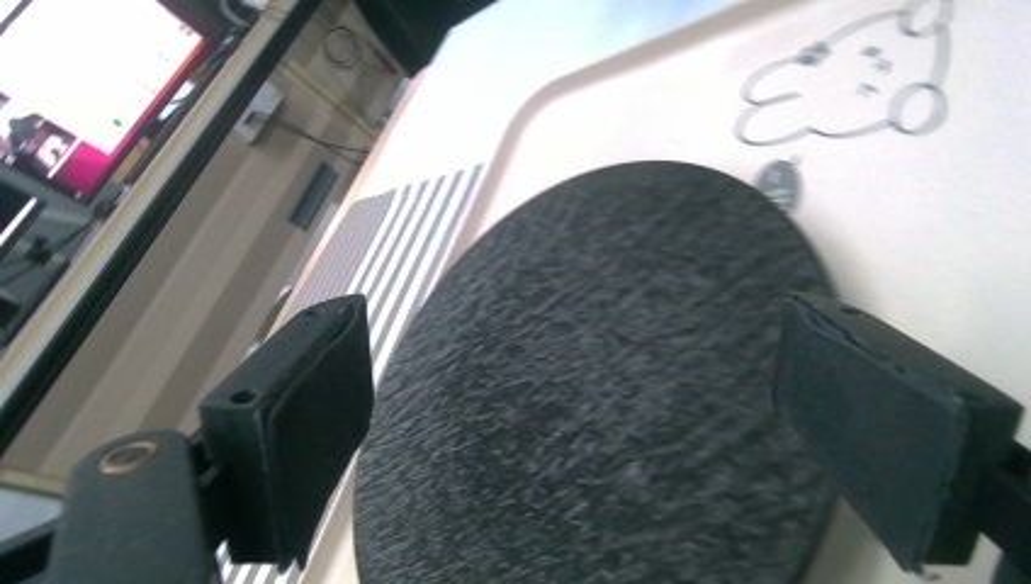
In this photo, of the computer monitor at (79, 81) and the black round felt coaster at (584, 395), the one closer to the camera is the black round felt coaster.
